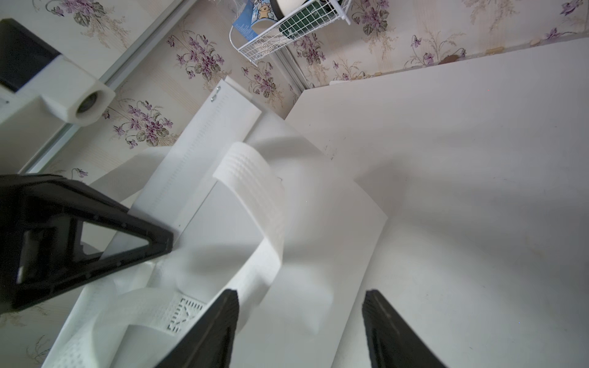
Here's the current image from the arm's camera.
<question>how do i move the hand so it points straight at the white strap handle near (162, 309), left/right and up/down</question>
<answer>left: 3.7 inches; down: 2.0 inches</answer>
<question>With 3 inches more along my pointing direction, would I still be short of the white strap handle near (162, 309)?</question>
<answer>nope</answer>
